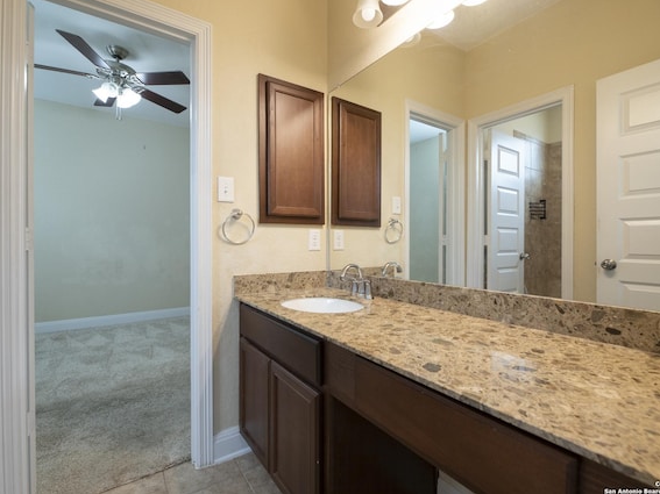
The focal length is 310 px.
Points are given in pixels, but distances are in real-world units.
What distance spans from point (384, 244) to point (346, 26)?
1.23 metres

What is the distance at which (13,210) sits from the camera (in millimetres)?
1101

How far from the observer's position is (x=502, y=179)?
112cm

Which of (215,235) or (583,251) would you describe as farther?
(215,235)

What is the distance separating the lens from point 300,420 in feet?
3.47

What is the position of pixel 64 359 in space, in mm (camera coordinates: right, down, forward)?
(-2304, 979, 2702)

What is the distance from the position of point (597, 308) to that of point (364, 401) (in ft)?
2.30

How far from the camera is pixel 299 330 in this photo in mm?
1084

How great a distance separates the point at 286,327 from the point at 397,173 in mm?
954

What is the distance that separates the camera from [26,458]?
115 centimetres

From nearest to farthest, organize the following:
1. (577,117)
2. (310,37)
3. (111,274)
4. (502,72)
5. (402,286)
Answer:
(577,117)
(502,72)
(402,286)
(310,37)
(111,274)

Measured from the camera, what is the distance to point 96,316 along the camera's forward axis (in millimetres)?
3713

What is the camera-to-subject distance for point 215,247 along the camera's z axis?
150 cm

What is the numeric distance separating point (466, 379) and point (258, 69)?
169 cm

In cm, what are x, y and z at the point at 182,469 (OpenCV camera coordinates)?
(-70, 105, 146)

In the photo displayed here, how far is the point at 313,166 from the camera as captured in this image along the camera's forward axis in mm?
1791

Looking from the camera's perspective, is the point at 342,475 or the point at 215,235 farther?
the point at 215,235

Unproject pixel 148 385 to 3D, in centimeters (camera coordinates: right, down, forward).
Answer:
(-132, 101, 227)

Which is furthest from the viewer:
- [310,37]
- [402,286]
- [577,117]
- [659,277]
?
[310,37]

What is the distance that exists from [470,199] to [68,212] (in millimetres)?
4219

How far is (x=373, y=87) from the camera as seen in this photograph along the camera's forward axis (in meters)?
1.65

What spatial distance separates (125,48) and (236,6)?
1441 mm

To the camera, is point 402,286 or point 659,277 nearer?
point 659,277
